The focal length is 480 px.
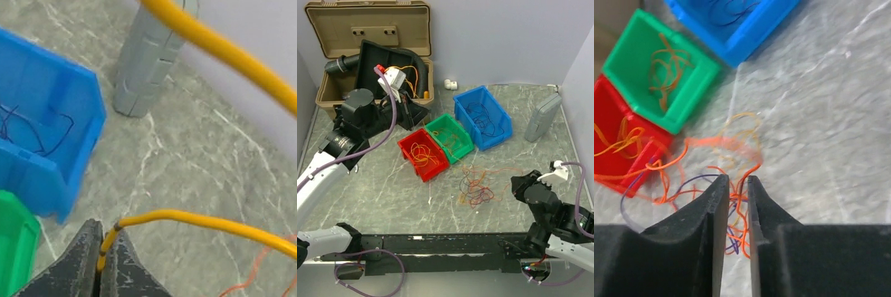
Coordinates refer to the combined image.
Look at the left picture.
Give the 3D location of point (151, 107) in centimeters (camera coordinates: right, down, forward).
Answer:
(0.3, -6.1, 73.5)

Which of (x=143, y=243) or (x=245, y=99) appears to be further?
(x=245, y=99)

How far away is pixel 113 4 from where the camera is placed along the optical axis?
83.9 centimetres

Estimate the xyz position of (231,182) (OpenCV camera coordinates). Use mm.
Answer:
(121, 51, 712)

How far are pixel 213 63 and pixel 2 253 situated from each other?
0.498 m

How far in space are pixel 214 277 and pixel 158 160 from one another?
0.178 metres

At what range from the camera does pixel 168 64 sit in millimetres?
614

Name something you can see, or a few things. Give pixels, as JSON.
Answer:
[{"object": "wire", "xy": [280, 89]}]

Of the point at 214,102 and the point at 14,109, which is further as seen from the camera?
the point at 214,102

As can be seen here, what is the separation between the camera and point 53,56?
1.807ft

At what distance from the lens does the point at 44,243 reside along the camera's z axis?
1.756ft

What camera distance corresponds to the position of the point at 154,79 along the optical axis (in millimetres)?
634

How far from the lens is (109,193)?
612 millimetres

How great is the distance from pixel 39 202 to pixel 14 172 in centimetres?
5.8

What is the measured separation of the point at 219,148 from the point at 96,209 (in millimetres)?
242

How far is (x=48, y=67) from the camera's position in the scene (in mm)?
556

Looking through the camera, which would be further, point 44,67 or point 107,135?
point 107,135

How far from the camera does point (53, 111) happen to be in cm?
60.2
